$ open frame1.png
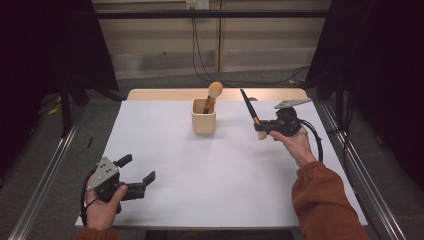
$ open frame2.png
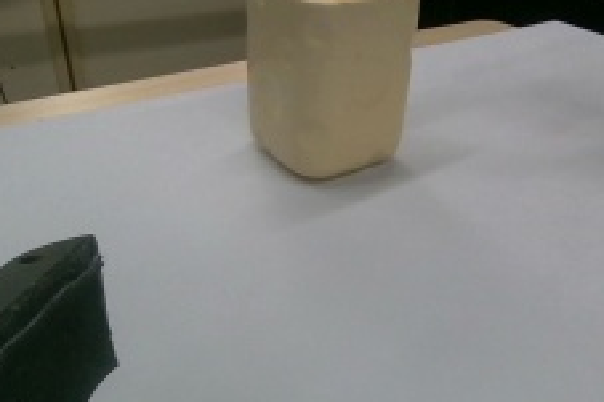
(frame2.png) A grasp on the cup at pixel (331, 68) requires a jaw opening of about 96 millimeters.
